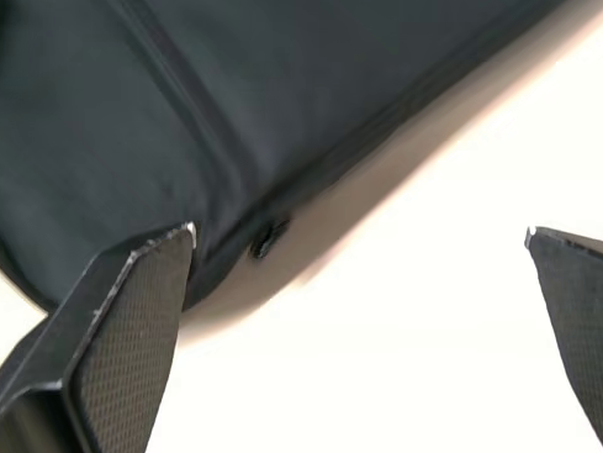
The distance from the camera to the surface at <571, 315> is 8.5 centimeters.
The surface at <465, 140> sits 19.9 centimeters from the camera.
The camera sees the surface at <517, 85> at a depth of 20.6 centimeters.
Checking the surface at <560, 240> against the surface at <218, 135>, the one with less depth is the surface at <560, 240>.
When the surface at <17, 279> and the surface at <104, 377> are compared by camera distance, the farther is the surface at <17, 279>.
The direct distance between the surface at <571, 315> and the surface at <517, 85> works out to 15.1 centimeters.
The vector from the surface at <104, 377> to the surface at <17, 279> has a length of 16.9 centimeters.
